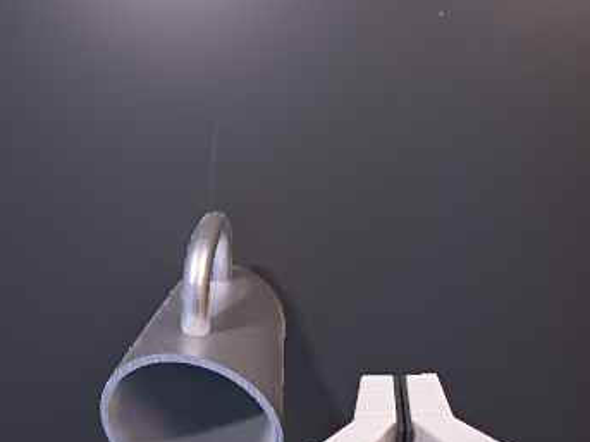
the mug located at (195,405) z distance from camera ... 19.0 centimeters.
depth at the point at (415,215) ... 21.5 centimeters.
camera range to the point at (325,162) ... 21.0 centimeters.
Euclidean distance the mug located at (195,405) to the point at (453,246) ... 16.1 centimeters.
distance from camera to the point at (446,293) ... 22.4 centimeters.
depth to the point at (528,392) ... 24.0 centimeters.
